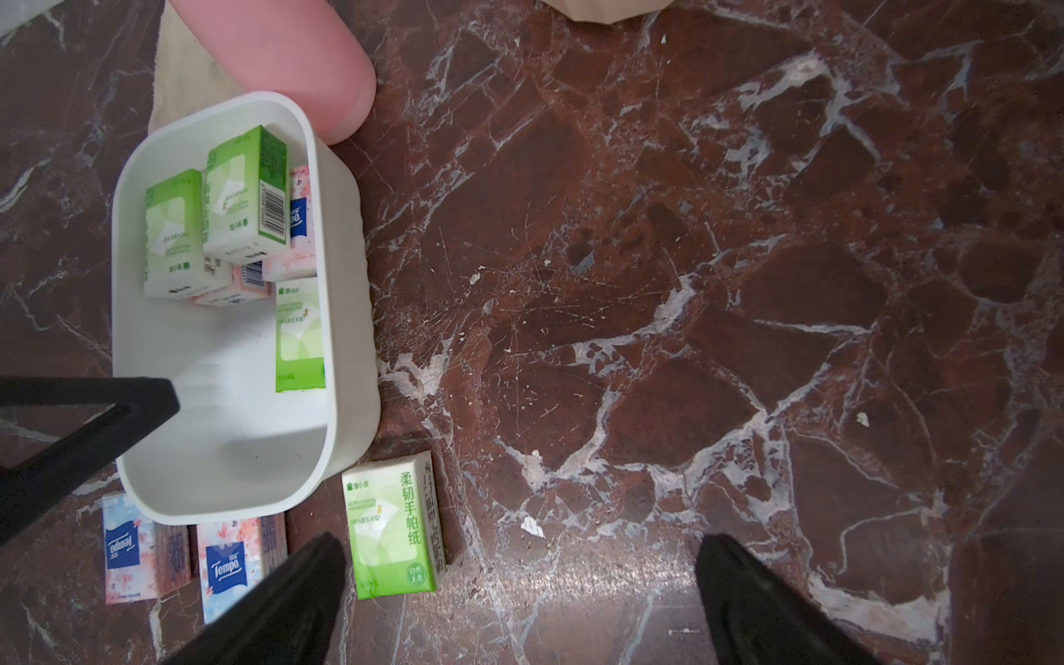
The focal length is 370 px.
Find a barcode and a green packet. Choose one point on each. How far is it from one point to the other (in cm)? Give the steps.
Barcode: at (271, 199), depth ≈ 24.5 cm
Green packet: at (389, 490), depth ≈ 23.4 cm
Offset in the image plane ≈ 19.2 cm
Depth offset = 24.5 - 23.4 = 1.1 cm
Straight-line distance = √(offset in the image plane² + depth offset²) = √(19.2² + 1.1²) = 19.2 cm
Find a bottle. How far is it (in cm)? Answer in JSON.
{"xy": [286, 47], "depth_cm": 23.4}
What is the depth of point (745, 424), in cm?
22.1
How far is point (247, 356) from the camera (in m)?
0.299
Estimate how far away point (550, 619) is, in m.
0.233
